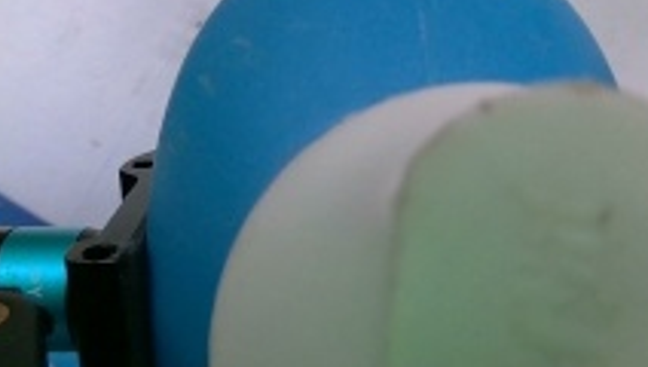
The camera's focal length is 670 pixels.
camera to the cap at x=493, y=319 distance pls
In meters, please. Approximately 0.057 meters
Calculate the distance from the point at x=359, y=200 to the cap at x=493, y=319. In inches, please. Approximately 0.6 inches
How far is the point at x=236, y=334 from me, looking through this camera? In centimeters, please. Approximately 6.6 centimeters
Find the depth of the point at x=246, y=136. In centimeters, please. Approximately 7.8 centimeters
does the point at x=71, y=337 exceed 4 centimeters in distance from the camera Yes
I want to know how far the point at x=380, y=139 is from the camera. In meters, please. Approximately 0.063 meters
